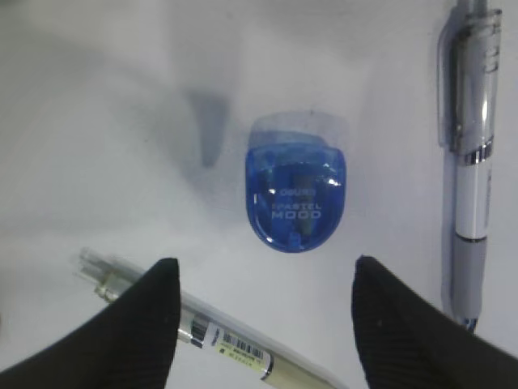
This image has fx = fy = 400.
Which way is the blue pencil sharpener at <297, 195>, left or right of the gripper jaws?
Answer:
Right.
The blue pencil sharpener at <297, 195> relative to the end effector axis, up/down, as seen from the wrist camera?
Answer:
Up by 0.018 metres.
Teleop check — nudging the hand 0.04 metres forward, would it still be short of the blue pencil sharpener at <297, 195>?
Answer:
No.
